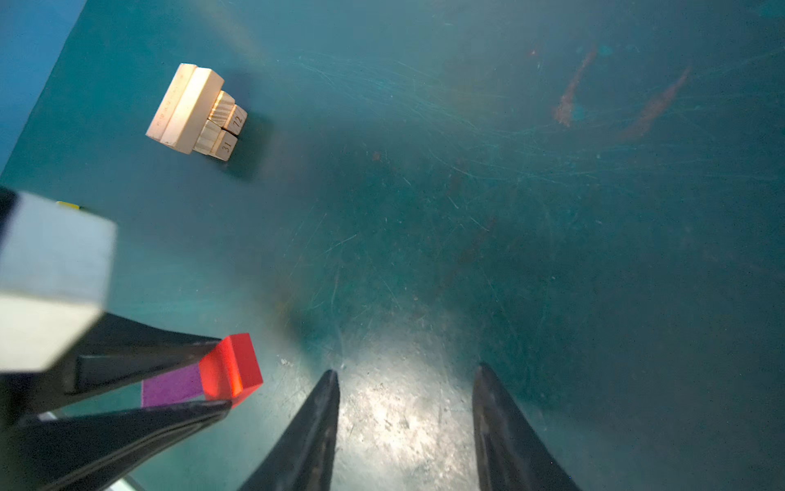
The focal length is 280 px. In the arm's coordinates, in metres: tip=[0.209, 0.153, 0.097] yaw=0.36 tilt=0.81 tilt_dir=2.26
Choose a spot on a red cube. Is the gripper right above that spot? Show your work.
Red cube: at (231, 365)
Going straight down, the gripper lands at: (435, 350)
Gap right in the image ≈ -0.106 m
Gap up in the image ≈ -0.005 m
Image right, in the arm's axes = (cos(yaw), sin(yaw)) = (cos(0.36), sin(0.36)) = (0.936, 0.352)
Image up, in the arm's axes = (-sin(yaw), cos(yaw)) = (-0.352, 0.936)
Move = gap right × image right + gap up × image up = -0.106 × (0.936, 0.352) + (-0.005) × (-0.352, 0.936) = (-0.097, -0.042) m
New position = tip + move = (0.209, 0.153) + (-0.097, -0.042) = (0.112, 0.111) m
Length of the move = √((-0.097)² + (-0.042)²) = 0.106 m
Lined up (within 0.02 m)? 0.106 ≥ 0.02, so no
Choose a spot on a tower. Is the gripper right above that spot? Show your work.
Tower: at (195, 111)
Going straight down, the gripper lands at: (435, 350)
Gap right in the image ≈ -0.202 m
Gap up in the image ≈ 0.185 m
Image right, in the arm's axes = (cos(yaw), sin(yaw)) = (cos(0.36), sin(0.36)) = (0.936, 0.352)
Image up, in the arm's axes = (-sin(yaw), cos(yaw)) = (-0.352, 0.936)
Move = gap right × image right + gap up × image up = -0.202 × (0.936, 0.352) + 0.185 × (-0.352, 0.936) = (-0.254, 0.102) m
New position = tip + move = (0.209, 0.153) + (-0.254, 0.102) = (-0.045, 0.255) m
Length of the move = √((-0.254)² + 0.102²) = 0.274 m
Lined up (within 0.02 m)? 0.274 ≥ 0.02, so no
